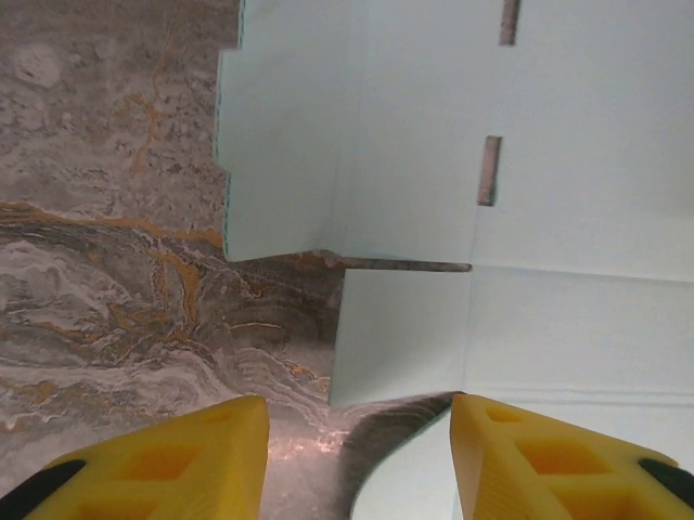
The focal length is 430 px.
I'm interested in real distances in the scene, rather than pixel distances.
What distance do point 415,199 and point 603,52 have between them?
0.072 meters

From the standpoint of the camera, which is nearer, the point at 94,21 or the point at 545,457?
the point at 545,457

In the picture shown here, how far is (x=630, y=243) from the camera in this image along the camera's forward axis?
135 millimetres

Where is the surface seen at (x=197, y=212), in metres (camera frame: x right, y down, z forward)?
(-0.041, -0.013, 0.114)

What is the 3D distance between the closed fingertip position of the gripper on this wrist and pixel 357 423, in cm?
3.9

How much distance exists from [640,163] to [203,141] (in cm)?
13.1

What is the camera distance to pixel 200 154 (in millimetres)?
112

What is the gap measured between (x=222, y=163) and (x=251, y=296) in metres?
0.037

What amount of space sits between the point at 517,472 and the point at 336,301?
0.071m

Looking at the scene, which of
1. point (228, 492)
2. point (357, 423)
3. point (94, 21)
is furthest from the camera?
point (357, 423)

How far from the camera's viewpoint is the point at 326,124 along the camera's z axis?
11.6 cm

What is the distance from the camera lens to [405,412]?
0.429 ft

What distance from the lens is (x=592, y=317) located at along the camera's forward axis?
137 millimetres

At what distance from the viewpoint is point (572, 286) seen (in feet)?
0.440

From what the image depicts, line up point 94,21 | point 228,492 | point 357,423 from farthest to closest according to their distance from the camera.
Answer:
point 357,423 > point 94,21 > point 228,492

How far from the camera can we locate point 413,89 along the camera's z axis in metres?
0.119

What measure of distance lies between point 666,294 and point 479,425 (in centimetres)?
10.6

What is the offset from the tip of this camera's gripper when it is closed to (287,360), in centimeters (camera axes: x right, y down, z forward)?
(-2.0, -0.6, 3.0)

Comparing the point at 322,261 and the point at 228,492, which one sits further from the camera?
the point at 322,261

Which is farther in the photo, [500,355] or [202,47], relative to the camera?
[500,355]

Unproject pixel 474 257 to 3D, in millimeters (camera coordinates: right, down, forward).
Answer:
(37, -1, 128)

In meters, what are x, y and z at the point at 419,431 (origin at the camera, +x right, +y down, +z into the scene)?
(0.021, 0.053, 0.131)

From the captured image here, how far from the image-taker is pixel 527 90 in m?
0.124

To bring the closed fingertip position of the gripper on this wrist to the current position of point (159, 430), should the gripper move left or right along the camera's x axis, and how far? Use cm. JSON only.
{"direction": "left", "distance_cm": 3.5}

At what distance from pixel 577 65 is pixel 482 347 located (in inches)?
3.51

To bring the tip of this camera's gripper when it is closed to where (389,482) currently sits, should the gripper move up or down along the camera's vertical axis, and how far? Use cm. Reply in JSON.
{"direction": "down", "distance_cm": 3.3}

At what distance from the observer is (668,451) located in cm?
14.8
